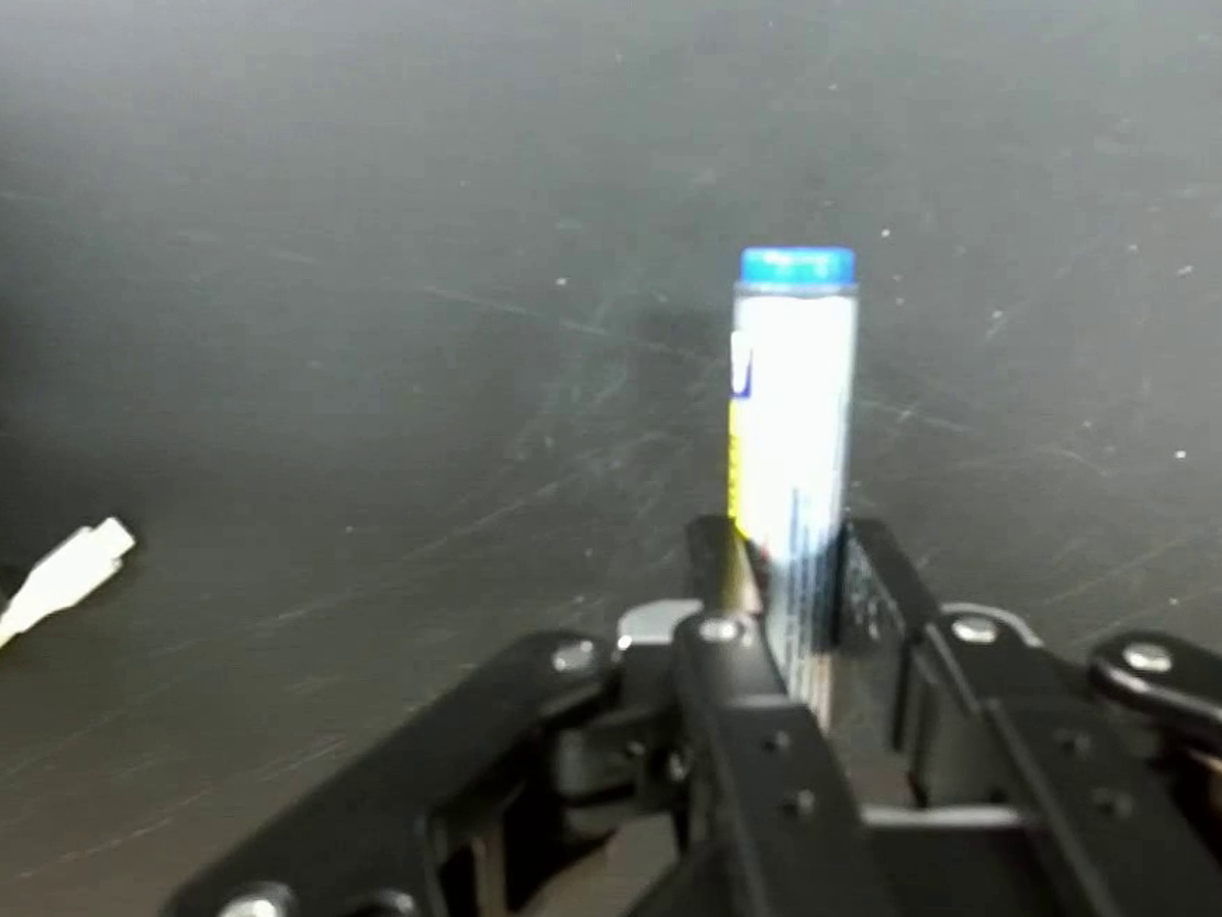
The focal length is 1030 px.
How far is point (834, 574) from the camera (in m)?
0.167
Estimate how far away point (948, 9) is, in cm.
19.0
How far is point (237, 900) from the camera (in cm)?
8.4
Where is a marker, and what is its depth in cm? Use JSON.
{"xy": [793, 341], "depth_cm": 15.4}
